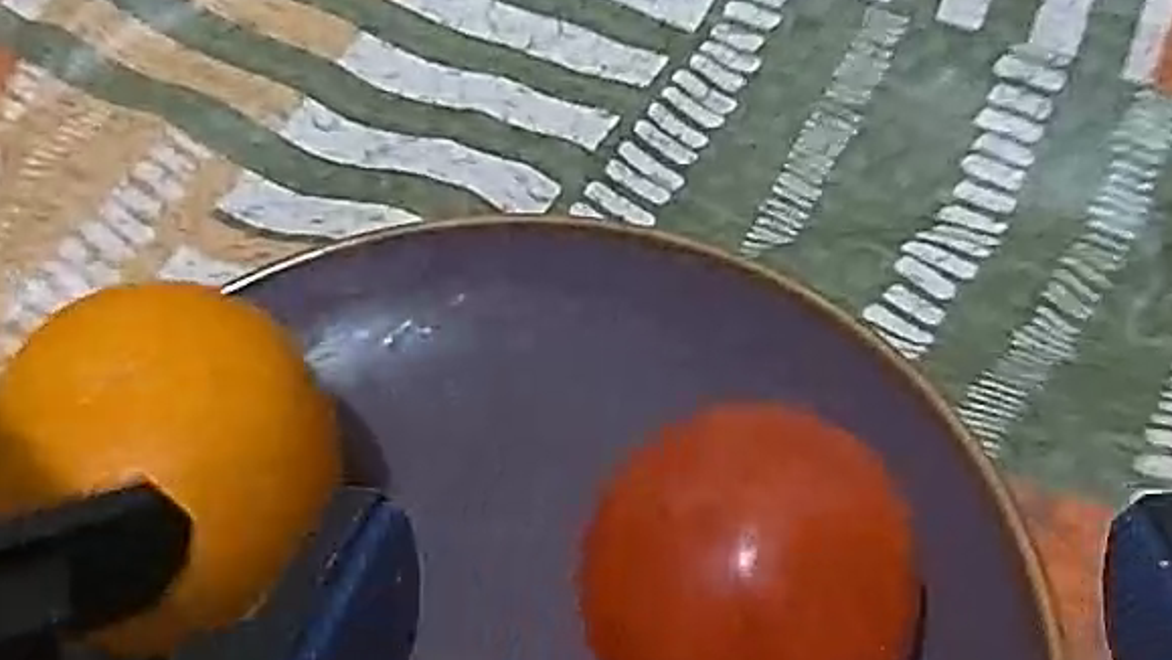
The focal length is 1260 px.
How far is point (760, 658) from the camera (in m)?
0.152
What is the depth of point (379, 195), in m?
0.264
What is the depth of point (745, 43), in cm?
30.1
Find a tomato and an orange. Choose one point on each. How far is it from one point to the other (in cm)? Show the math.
Tomato: at (751, 586), depth ≈ 15.3 cm
Orange: at (164, 450), depth ≈ 16.9 cm
Gap across the image ≈ 8.8 cm
Depth gap = 16.9 − 15.3 = 1.6 cm
Total distance = √(gap across the image² + depth gap²) = √(8.8² + 1.6²) = 8.9 cm
